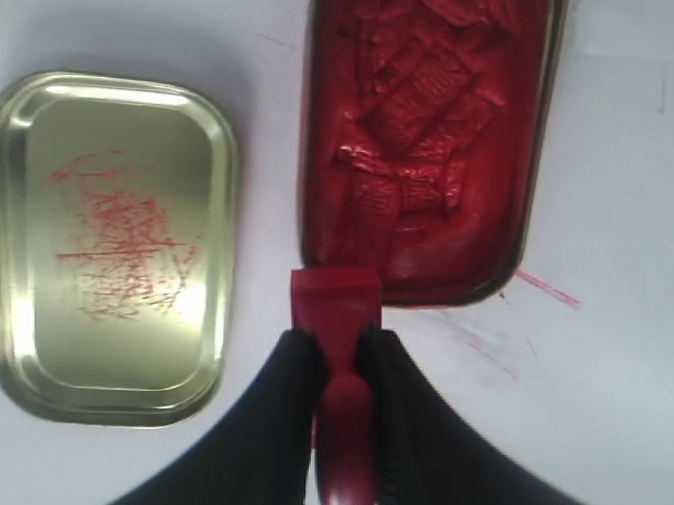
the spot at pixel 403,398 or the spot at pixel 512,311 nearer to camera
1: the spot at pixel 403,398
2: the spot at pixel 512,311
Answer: 1
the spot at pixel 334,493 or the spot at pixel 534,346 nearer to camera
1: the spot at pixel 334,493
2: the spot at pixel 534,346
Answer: 1
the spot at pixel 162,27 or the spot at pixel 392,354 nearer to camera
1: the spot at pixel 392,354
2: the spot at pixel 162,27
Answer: 1
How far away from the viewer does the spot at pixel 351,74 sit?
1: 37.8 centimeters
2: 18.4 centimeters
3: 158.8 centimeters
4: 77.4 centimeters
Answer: 2
